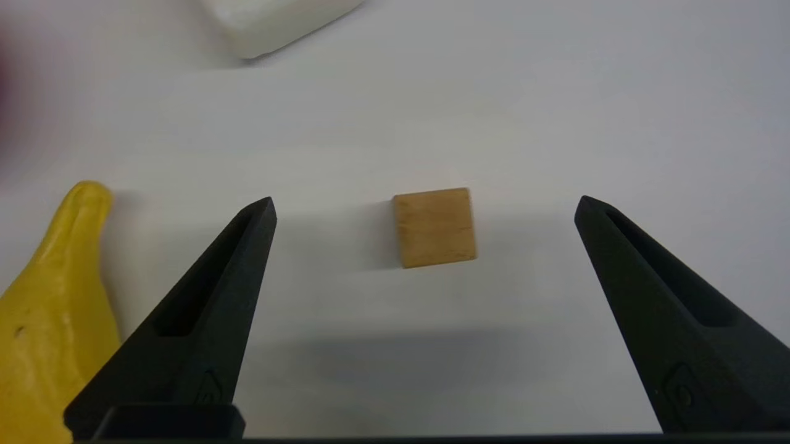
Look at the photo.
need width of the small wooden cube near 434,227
1 in
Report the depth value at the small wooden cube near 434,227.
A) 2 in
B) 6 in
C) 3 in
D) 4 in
B
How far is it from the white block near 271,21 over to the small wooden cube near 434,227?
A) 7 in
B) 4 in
B
